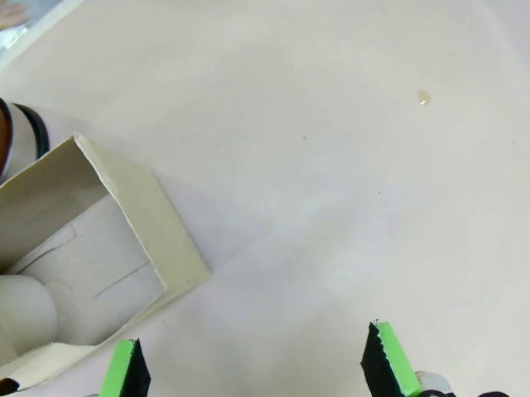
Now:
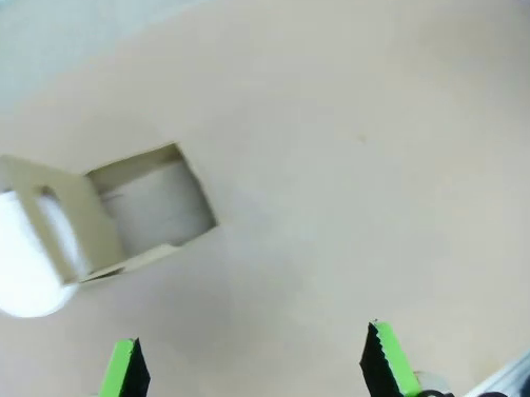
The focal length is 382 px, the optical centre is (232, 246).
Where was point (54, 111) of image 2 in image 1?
out of view
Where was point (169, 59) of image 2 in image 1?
[102, 42]
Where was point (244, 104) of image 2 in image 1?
[217, 77]
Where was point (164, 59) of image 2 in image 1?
[97, 44]
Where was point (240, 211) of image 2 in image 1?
[234, 248]
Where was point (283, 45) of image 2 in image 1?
out of view
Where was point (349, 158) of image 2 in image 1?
[402, 130]
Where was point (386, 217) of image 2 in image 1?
[479, 218]
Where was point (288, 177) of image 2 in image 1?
[306, 178]
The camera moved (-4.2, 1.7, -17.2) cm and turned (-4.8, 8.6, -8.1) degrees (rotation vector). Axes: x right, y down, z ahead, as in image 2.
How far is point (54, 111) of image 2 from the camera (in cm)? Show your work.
Same point in image 1: out of view, so can't triangulate
Depth by eye ≈ 40.8 cm
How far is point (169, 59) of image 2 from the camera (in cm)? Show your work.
Same point in image 1: (102, 42)
Lens distortion: too large to triangulate
Depth by eye ≈ 40.7 cm
